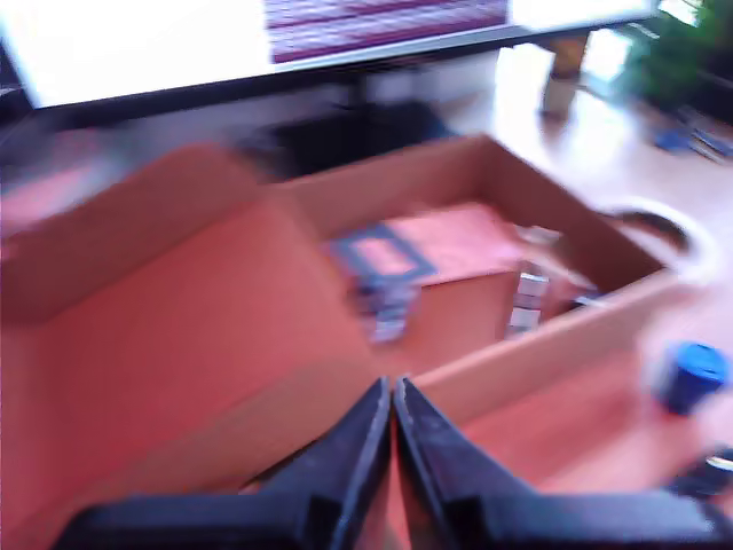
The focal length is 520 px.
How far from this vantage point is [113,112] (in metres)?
0.361

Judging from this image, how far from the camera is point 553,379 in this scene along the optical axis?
33.9 cm

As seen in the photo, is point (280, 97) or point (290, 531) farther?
point (280, 97)

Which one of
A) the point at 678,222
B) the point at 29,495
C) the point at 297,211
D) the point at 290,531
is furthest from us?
the point at 678,222

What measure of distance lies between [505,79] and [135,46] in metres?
0.486

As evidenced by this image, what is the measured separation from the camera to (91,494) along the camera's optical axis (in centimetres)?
20.3

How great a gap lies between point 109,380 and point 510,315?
0.900 feet

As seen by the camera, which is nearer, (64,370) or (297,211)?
(64,370)

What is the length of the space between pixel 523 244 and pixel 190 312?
274mm

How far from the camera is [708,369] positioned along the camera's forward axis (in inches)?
11.98

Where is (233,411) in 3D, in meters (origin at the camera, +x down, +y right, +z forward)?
(0.051, -0.059, 0.211)

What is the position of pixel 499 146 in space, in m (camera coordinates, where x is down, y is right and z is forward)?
(-0.119, 0.102, 0.440)

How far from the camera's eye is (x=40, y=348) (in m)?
0.350

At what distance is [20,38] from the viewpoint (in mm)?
311

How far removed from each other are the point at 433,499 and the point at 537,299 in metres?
0.337

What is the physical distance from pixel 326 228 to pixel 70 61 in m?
0.205

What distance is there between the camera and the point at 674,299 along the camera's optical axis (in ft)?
1.328

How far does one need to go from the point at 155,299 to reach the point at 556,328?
255 mm

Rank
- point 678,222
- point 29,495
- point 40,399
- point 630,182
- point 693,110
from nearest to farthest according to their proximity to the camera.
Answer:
1. point 29,495
2. point 40,399
3. point 678,222
4. point 630,182
5. point 693,110

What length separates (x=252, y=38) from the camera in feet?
1.209

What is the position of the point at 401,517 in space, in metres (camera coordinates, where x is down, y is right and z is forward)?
(0.127, 0.012, 0.284)

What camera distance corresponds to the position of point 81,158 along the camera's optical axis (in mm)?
413

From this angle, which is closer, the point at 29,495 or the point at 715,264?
the point at 29,495
